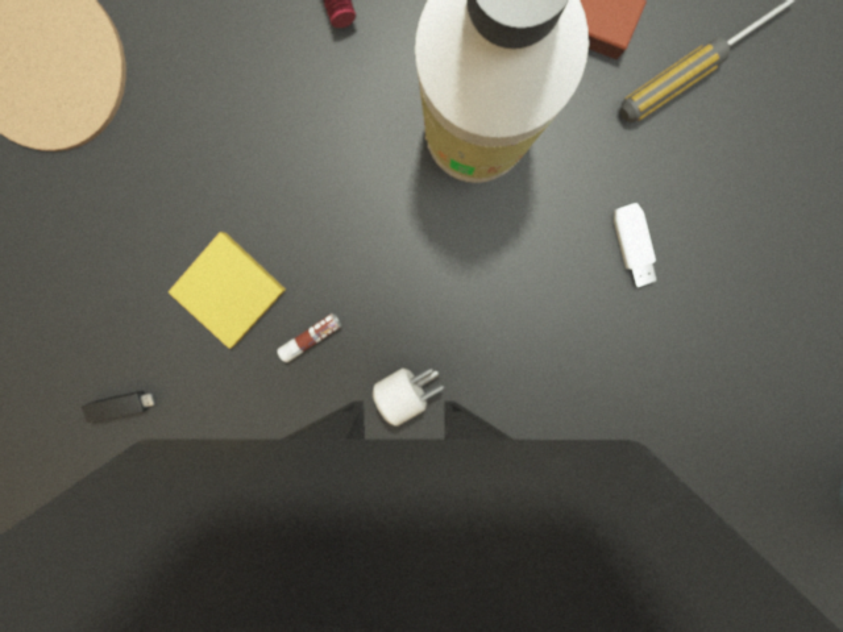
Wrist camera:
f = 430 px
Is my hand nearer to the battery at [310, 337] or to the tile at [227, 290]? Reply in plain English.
That's the battery.

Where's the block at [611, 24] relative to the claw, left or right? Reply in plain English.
Looks like right.

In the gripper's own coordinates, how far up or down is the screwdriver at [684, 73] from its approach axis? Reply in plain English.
Shift 15.8 cm up to line up.

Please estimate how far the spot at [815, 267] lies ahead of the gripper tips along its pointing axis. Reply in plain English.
13.0 cm or so.

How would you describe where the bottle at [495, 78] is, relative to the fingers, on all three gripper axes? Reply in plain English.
3.1 cm right, 11.8 cm up and 1.1 cm forward in the gripper frame.

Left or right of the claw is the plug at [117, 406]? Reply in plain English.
From what I can see, left.

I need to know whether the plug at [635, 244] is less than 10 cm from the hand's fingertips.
no

